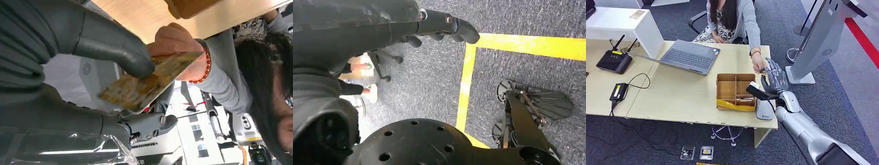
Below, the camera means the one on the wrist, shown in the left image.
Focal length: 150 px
Q1. Which one is less deep in the scene, the spot at (150, 39) or the spot at (94, 62)?
A1. the spot at (150, 39)

Q2. How far away does the spot at (246, 132) sit from the point where this was shot?
A2. 145.3 cm

Q3. Work out whether the spot at (267, 35) or the spot at (92, 82) is the more distant one.
A3. the spot at (92, 82)

